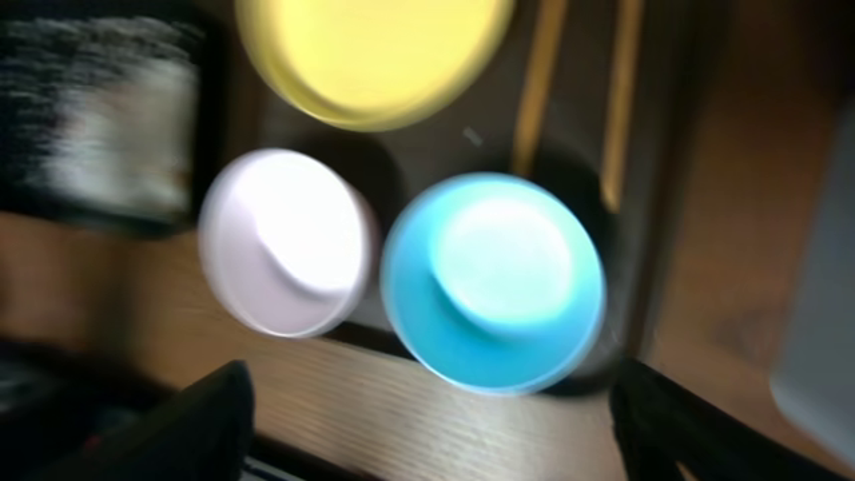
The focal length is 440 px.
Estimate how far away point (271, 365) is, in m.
0.341
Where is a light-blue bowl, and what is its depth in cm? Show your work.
Pixel: (494, 358)
Opposite edges: (419, 359), (569, 209)
Size in pixels = sqrt((569 - 419)**2 + (359 - 209)**2) = 212 px
Actual size ~ 11.9 cm
Depth = focal length * actual size / size in pixels = 440 * 11.9 / 212 = 24.7 cm
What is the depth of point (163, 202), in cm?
36.0
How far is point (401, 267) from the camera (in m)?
0.261
